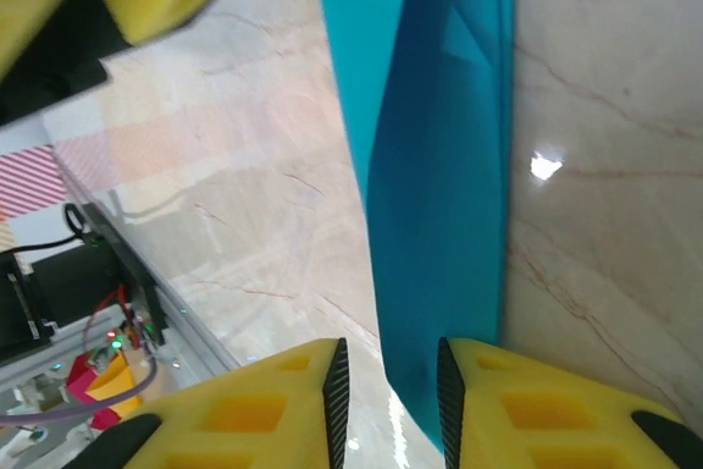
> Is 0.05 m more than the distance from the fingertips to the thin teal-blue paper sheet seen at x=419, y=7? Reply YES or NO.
NO
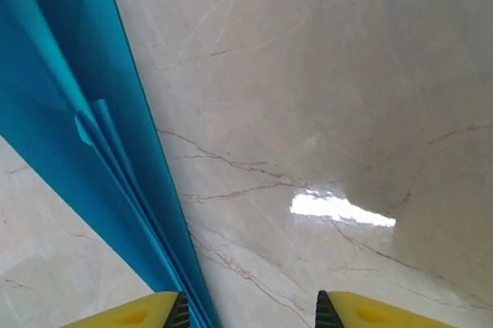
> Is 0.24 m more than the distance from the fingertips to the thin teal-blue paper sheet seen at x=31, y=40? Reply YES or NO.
YES
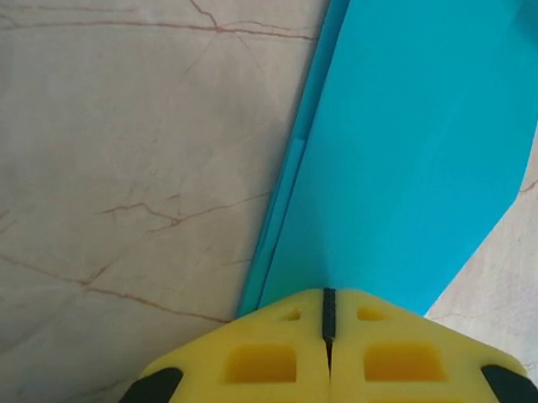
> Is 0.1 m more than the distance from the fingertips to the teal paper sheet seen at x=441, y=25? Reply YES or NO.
YES
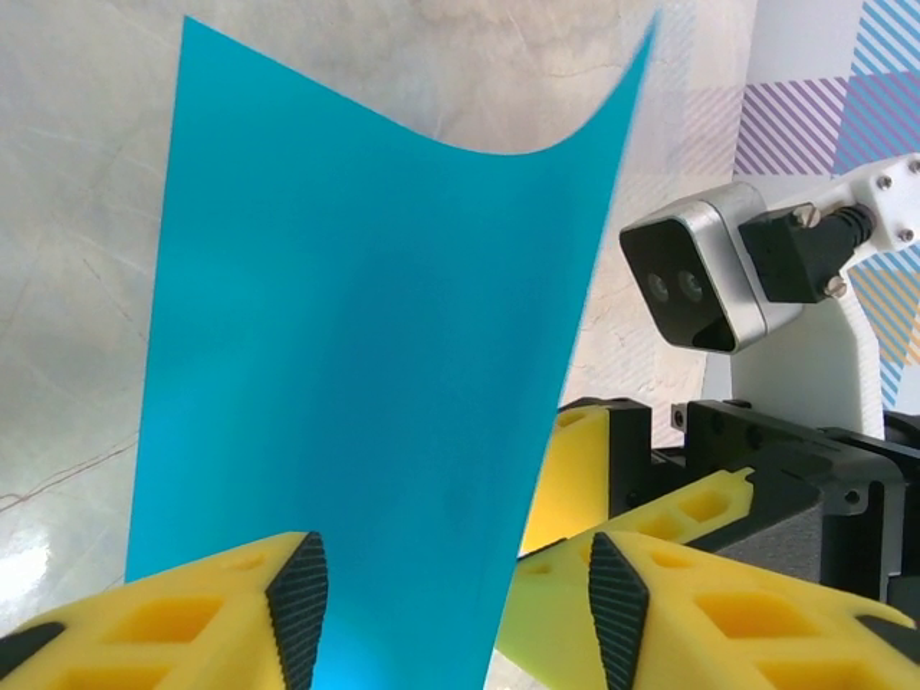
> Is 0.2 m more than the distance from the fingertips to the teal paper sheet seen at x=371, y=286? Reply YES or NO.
YES
